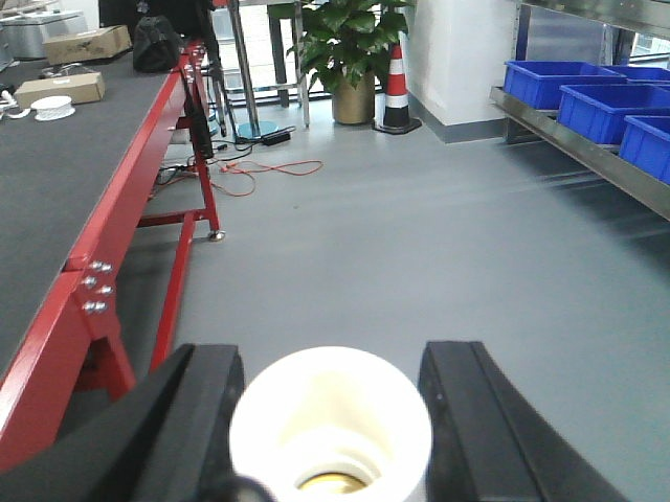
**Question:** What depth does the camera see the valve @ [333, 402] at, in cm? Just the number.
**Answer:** 12.3

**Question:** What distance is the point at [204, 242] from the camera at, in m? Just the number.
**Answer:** 2.267

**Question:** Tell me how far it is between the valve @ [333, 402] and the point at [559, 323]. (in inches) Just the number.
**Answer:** 68.8

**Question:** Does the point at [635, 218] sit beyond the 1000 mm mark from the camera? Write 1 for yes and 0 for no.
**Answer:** 1

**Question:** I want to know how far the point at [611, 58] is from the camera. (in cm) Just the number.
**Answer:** 287.4

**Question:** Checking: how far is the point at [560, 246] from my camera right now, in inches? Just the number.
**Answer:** 80.1

